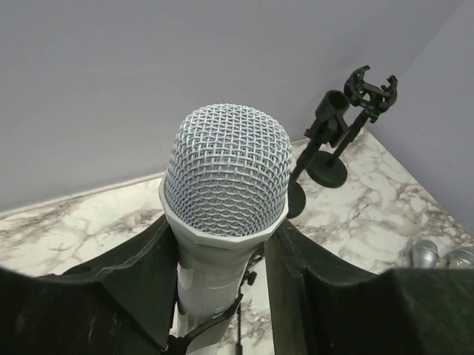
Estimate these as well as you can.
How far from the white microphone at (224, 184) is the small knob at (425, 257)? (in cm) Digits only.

63.9

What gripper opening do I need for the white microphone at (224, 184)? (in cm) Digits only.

4.1

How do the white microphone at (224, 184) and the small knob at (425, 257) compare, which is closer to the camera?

white microphone

